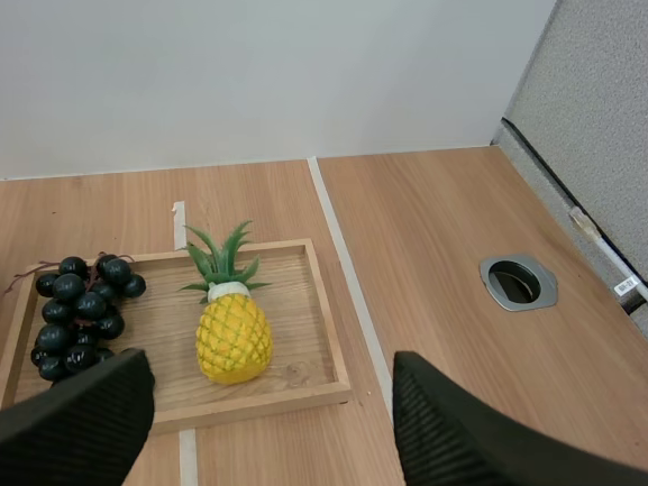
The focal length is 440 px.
Of the two, the spot at pixel <146, 149> and the tray @ <251, 403>, the farther is the spot at pixel <146, 149>.
From the viewpoint of this photo, the spot at pixel <125, 451> is ten centimetres away.
The photo places the spot at pixel <640, 99> at a depth of forty centimetres.
Measured from the camera, the spot at pixel <253, 246> is forty-three centimetres away.
Relative to the camera, the spot at pixel <380, 383> sits at a depth of thirty-seven centimetres.
The distance of the spot at pixel <125, 451> from the tray @ <251, 403> is about twenty-four centimetres.
